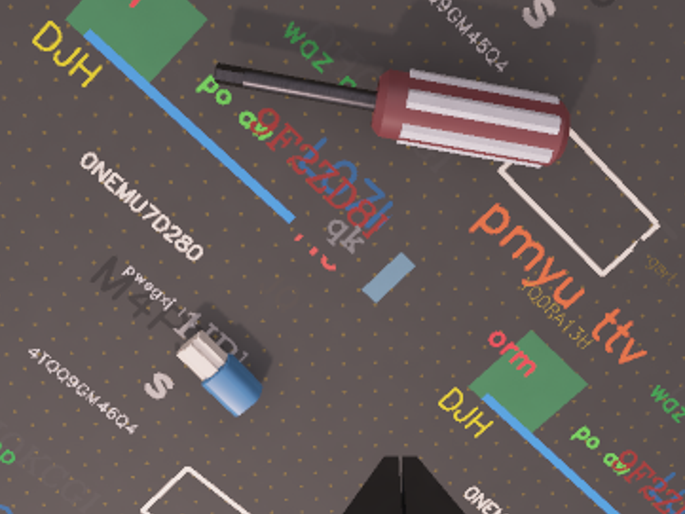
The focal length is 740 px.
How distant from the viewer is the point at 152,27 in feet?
0.856

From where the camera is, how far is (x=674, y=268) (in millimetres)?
286

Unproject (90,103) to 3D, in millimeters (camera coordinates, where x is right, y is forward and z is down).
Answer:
(-92, 271, -56)

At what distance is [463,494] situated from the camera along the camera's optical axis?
323mm

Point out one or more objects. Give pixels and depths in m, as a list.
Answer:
- plug (221, 374): 0.291 m
- screwdriver (437, 112): 0.244 m

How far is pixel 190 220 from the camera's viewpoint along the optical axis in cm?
28.5

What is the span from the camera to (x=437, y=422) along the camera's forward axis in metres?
0.312

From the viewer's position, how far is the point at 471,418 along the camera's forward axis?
12.24 inches

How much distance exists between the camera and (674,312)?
29.3cm

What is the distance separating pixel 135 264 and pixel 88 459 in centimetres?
9.0

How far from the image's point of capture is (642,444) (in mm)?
314

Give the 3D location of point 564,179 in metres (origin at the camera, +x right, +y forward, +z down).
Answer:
(0.085, 0.275, -0.030)
